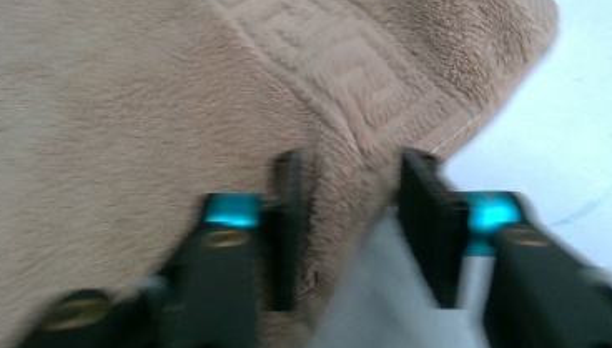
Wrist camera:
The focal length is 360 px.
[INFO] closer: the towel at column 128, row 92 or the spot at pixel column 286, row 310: spot at pixel column 286, row 310
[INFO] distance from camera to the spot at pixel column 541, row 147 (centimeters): 11.4
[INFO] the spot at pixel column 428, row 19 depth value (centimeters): 12.6
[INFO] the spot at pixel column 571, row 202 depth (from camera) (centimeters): 10.6
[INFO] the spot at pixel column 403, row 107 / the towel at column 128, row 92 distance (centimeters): 9.7
